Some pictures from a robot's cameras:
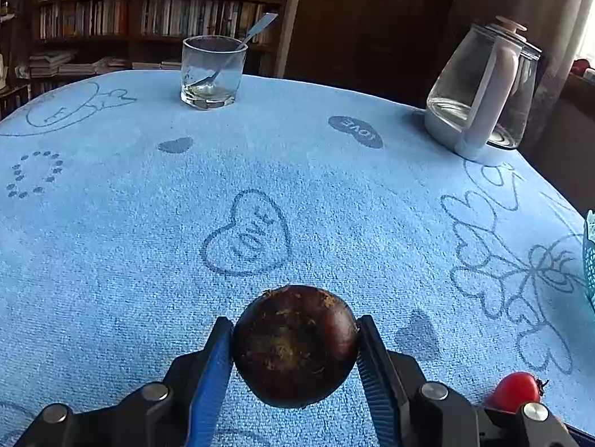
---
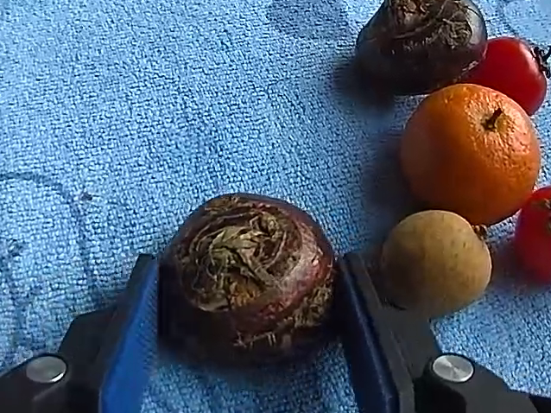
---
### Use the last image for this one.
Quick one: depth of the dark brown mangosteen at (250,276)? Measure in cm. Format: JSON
{"estimate_cm": 10.7}

